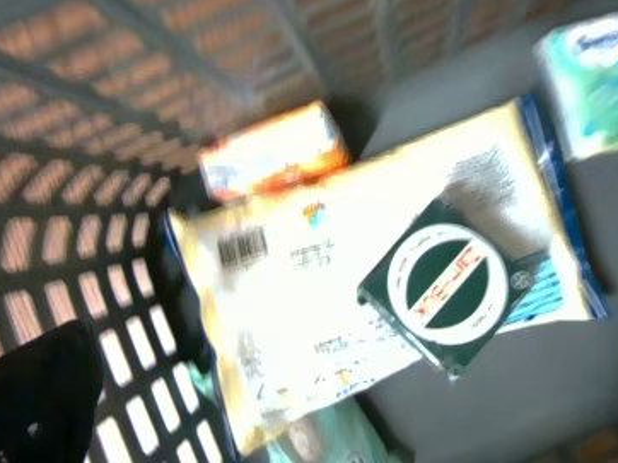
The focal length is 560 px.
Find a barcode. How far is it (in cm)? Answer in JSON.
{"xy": [243, 248], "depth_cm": 29.1}
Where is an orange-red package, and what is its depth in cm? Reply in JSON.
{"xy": [280, 154], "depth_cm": 28.4}
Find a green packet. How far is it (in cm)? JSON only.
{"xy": [591, 52], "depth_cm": 30.9}
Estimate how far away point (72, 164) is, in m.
0.228
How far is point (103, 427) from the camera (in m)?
0.244
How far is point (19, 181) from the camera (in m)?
0.211
